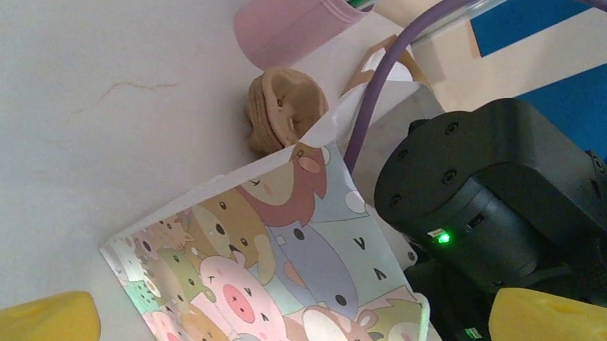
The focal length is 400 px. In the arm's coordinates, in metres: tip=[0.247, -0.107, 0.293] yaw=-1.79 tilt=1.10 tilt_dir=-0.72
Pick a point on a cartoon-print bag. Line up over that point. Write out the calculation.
Cartoon-print bag: at (267, 284)
Where the gripper would land: (25, 337)
Error right in the image ≈ 0.070 m
Error up in the image ≈ 0.023 m
Image right, in the arm's axes = (cos(yaw), sin(yaw)) = (cos(-1.79), sin(-1.79)) = (-0.217, -0.976)
Image up, in the arm's axes = (-sin(yaw), cos(yaw)) = (0.976, -0.217)
Move = error right × image right + error up × image up = 0.070 × (-0.217, -0.976) + 0.023 × (0.976, -0.217) = (0.007, -0.073) m
New position = tip + move = (0.247, -0.107) + (0.007, -0.073) = (0.254, -0.180) m
Length of the move = √(0.007² + (-0.073)²) = 0.073 m
Lined up before moving (within 0.02 m)? 0.073 ≥ 0.02, so no
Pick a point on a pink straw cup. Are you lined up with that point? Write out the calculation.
Pink straw cup: at (298, 13)
Where the gripper would land: (25, 337)
Error right in the image ≈ 0.170 m
Error up in the image ≈ 0.345 m
Image right, in the arm's axes = (cos(yaw), sin(yaw)) = (cos(-1.79), sin(-1.79)) = (-0.217, -0.976)
Image up, in the arm's axes = (-sin(yaw), cos(yaw)) = (0.976, -0.217)
Move = error right × image right + error up × image up = 0.170 × (-0.217, -0.976) + 0.345 × (0.976, -0.217) = (0.300, -0.241) m
New position = tip + move = (0.247, -0.107) + (0.300, -0.241) = (0.547, -0.348) m
Length of the move = √(0.300² + (-0.241)²) = 0.385 m
Lined up (within 0.02 m)? 0.385 ≥ 0.02, so no
